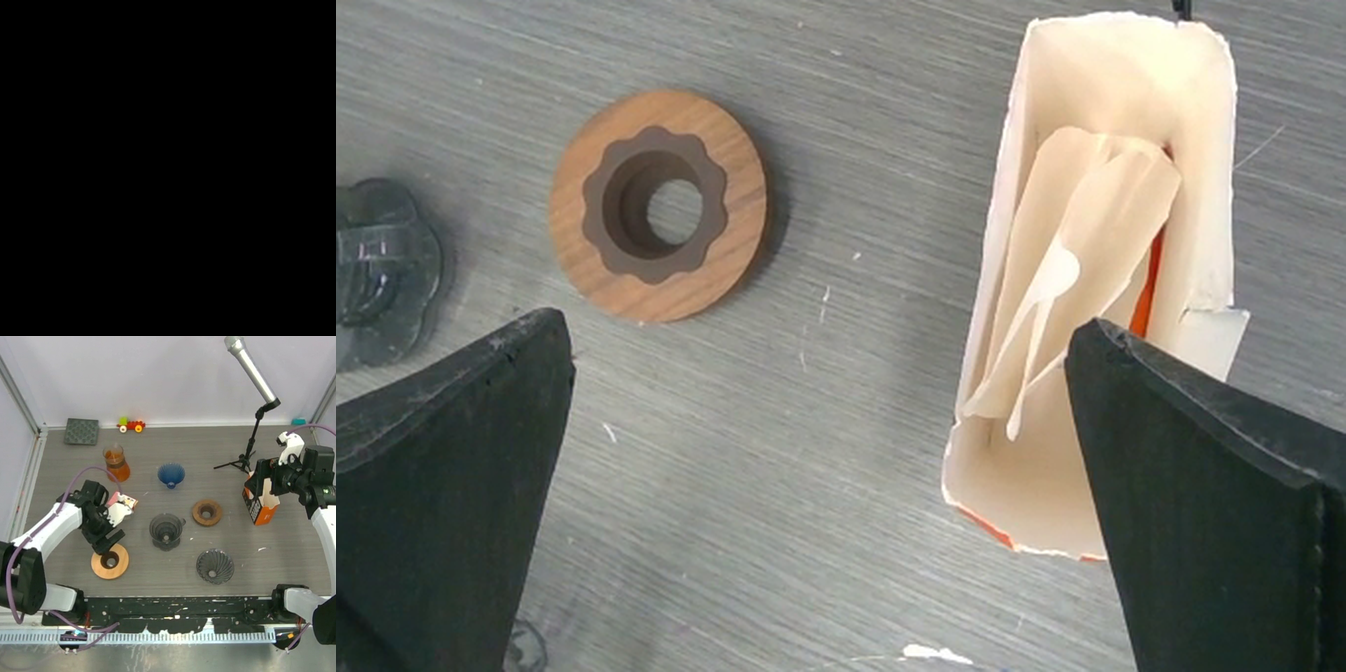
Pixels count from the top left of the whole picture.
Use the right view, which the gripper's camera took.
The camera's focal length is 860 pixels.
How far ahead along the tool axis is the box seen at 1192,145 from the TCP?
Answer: 8.1 centimetres.
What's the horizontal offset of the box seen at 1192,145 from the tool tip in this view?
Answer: Right: 9.9 centimetres.
